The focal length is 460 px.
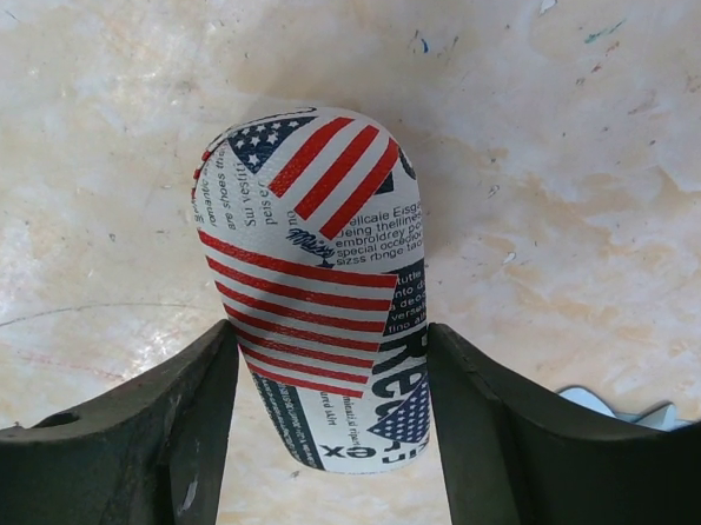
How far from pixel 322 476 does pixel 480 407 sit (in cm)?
19.5

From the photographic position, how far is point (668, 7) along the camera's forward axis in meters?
0.129

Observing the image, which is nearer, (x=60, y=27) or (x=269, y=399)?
(x=60, y=27)

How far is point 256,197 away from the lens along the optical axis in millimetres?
119

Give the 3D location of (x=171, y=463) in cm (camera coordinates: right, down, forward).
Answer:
(-2.5, 2.8, 6.4)

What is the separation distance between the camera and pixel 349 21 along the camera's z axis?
126 millimetres

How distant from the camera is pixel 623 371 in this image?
215mm

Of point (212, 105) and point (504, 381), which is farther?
point (212, 105)

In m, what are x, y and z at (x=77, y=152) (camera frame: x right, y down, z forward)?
(-0.085, -0.034, 0.142)

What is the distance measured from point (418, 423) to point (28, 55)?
6.36 inches

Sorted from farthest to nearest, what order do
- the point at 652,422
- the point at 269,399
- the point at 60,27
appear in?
the point at 652,422, the point at 269,399, the point at 60,27

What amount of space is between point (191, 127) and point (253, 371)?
75mm

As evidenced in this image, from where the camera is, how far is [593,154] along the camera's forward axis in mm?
152

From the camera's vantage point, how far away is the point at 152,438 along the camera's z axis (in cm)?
6.0

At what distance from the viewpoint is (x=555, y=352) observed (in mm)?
204

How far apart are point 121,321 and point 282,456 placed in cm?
11.0

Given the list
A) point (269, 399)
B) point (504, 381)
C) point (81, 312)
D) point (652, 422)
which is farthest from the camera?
point (652, 422)

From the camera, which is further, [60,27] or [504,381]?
[60,27]

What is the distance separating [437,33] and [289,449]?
145 millimetres

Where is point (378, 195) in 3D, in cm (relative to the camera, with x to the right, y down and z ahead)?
(0.7, -1.7, 11.9)

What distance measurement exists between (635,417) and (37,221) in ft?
0.922

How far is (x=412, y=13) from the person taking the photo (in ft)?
0.413

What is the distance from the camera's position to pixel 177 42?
0.127 metres
